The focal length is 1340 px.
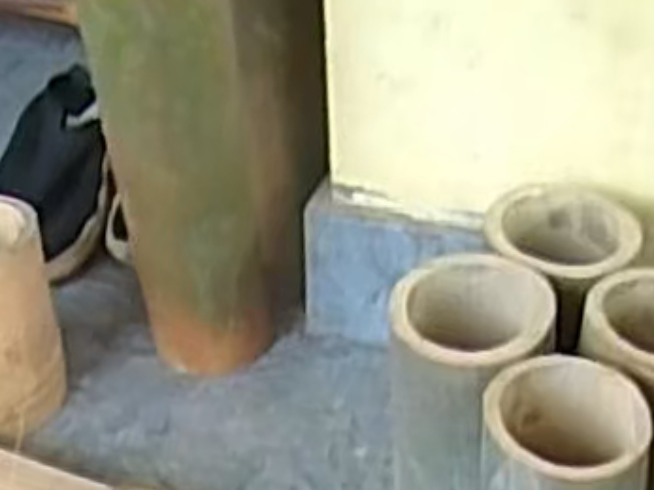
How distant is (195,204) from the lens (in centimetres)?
80.4

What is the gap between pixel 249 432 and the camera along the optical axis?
0.854m

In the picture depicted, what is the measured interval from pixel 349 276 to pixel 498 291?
0.201 meters

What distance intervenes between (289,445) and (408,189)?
0.178m

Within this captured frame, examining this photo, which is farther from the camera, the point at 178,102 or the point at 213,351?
the point at 213,351

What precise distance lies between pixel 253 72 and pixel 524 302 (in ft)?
0.910

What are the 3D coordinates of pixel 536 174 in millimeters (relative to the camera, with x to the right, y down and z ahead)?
(124, -42, 815)

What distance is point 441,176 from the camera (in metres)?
0.843

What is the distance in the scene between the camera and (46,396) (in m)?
0.855

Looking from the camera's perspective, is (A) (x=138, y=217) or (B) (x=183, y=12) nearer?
(B) (x=183, y=12)

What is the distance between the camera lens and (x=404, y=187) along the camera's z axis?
85.7 cm

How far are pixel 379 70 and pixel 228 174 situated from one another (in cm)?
11.0

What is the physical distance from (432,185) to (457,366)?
0.209m

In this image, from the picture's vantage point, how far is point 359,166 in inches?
33.78

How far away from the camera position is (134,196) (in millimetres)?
803

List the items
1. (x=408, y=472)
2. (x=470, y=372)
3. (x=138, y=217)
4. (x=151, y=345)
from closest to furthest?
(x=470, y=372) → (x=408, y=472) → (x=138, y=217) → (x=151, y=345)

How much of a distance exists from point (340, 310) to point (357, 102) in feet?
0.521

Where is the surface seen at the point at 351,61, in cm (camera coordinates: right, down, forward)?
(1.5, -11.1, 81.6)

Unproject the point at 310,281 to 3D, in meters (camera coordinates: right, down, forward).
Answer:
(-0.012, 0.025, 0.910)

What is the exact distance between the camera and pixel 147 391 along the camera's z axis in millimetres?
884

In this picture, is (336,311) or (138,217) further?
(336,311)

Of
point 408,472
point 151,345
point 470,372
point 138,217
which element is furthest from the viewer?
point 151,345

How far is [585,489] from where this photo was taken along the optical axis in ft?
1.961
